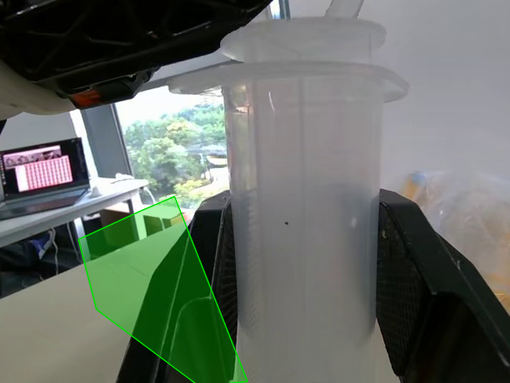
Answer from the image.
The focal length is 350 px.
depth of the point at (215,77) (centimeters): 7.2
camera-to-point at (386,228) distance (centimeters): 7.5
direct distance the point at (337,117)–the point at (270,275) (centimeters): 3.8
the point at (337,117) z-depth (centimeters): 7.1
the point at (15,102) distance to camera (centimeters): 10.5
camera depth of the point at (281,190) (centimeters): 7.5
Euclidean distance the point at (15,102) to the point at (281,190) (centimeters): 9.0
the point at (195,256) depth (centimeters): 7.1
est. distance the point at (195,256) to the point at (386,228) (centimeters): 4.1
